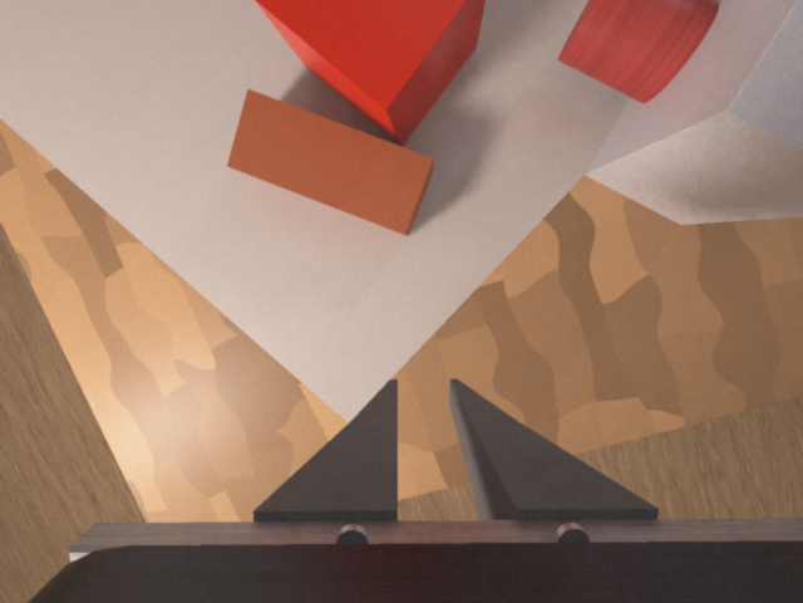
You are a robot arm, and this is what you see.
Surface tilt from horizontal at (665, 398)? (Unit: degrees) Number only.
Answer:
0
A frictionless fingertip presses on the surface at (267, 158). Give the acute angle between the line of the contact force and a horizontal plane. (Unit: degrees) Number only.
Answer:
90
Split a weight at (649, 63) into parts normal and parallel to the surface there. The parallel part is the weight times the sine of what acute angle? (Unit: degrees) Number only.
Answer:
48
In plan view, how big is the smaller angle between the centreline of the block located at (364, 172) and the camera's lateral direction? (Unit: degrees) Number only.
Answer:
21
